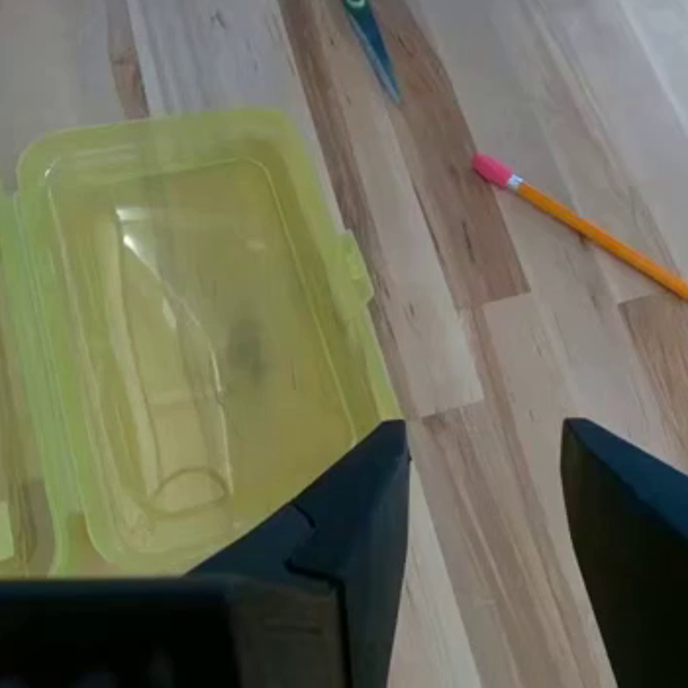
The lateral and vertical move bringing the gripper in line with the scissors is 5cm left and 8cm up.
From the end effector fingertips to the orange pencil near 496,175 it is 28cm.
